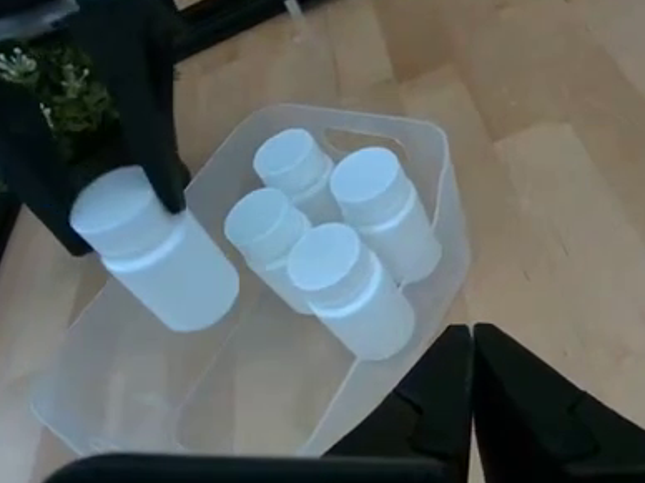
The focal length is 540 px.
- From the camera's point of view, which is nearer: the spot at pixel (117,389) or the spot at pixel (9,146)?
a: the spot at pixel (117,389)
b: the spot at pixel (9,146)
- b: the spot at pixel (9,146)
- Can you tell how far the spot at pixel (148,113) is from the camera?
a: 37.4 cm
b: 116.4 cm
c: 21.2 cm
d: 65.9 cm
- c: 21.2 cm
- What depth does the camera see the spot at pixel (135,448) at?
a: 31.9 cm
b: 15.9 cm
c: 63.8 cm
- a: 31.9 cm
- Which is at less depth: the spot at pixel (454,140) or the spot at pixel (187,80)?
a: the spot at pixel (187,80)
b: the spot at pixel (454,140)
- b: the spot at pixel (454,140)
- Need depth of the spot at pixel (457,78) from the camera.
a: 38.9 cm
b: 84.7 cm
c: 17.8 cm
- a: 38.9 cm
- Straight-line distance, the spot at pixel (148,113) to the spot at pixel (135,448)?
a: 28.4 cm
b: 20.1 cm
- b: 20.1 cm
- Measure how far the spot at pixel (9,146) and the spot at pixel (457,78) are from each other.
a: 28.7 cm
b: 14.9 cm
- a: 28.7 cm
